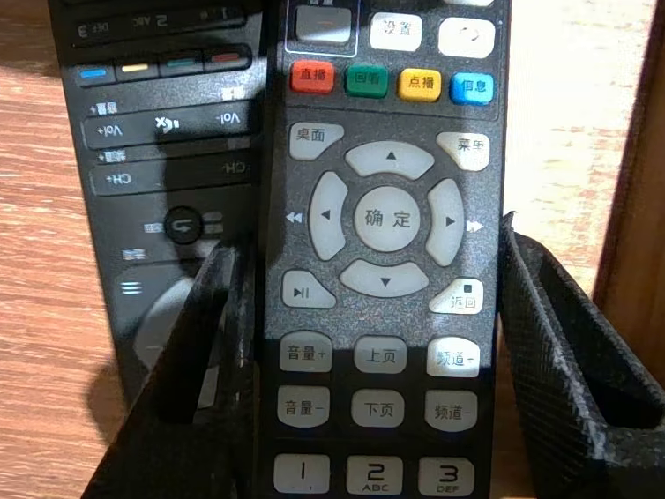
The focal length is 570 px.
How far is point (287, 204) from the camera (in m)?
0.088
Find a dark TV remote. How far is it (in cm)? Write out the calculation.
Position in the image: (388, 56)
Edge pixels: (266, 247), (496, 256)
Apparent span = sqrt((496 - 266)^2 + (256 - 247)^2) = 230 px
True span ≈ 3.7 cm
Depth = focal length * true span / apparent span = 570 * 3.7 / 230 = 9.2 cm
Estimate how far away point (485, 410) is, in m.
0.091
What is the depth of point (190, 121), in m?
0.104
